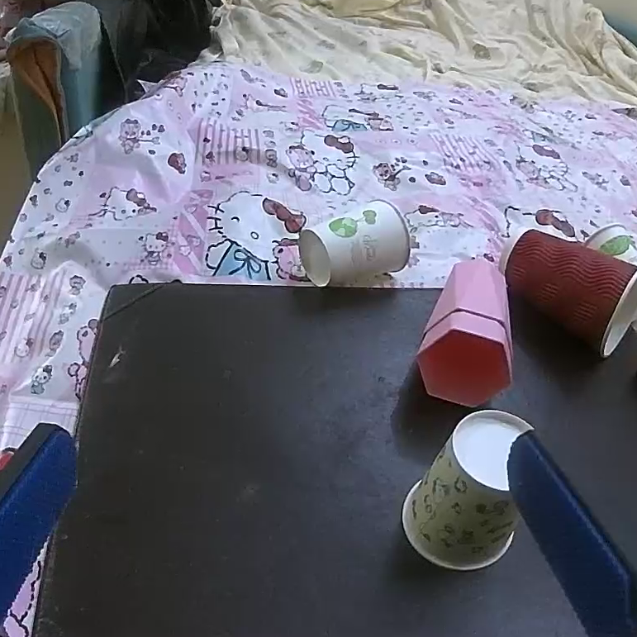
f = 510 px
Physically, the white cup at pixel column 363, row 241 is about four inches in length.
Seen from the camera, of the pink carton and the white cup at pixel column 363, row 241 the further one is the white cup.
